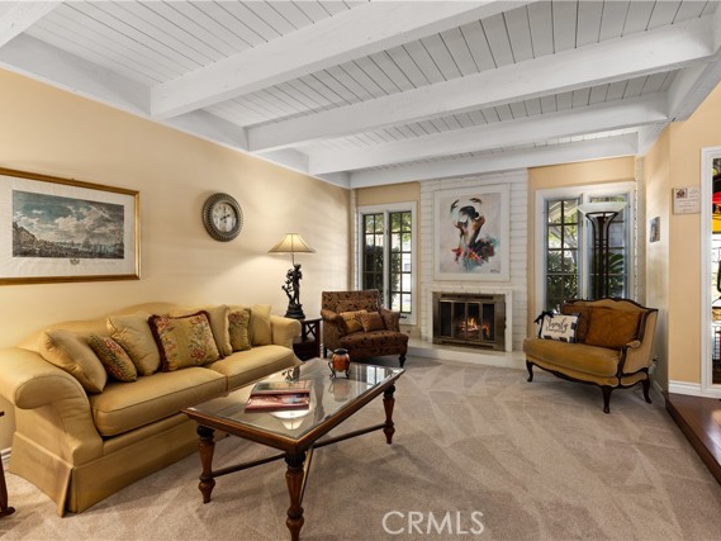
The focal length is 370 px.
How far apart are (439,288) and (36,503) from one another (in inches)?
181

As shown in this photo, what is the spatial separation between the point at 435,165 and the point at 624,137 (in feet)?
7.30

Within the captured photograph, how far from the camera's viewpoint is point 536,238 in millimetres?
4864

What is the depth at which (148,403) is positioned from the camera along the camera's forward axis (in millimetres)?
2222

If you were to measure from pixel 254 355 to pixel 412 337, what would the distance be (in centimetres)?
311

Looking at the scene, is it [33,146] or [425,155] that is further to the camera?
[425,155]

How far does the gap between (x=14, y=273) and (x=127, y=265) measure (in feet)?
2.38

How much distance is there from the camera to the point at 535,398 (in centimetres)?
349

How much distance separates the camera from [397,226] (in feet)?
19.5

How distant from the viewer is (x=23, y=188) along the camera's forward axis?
2.48m

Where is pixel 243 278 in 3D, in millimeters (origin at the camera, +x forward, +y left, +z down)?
(4197, 1342, 88)

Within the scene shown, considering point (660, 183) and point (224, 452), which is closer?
point (224, 452)

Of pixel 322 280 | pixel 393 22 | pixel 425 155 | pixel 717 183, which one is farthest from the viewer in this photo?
pixel 322 280

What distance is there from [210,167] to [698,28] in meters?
3.96

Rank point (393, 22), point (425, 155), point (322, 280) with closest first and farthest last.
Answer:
1. point (393, 22)
2. point (425, 155)
3. point (322, 280)

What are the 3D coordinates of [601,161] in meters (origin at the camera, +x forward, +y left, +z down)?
(4.50, -2.96, -1.34)

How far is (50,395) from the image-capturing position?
1865 mm

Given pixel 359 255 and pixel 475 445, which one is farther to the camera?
pixel 359 255

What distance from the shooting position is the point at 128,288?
310 cm

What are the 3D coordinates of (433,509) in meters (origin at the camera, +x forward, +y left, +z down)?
(1.92, -0.39, 1.26)

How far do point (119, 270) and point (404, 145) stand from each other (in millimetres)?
3314

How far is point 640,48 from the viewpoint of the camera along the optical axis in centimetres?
236

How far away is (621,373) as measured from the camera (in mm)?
3182
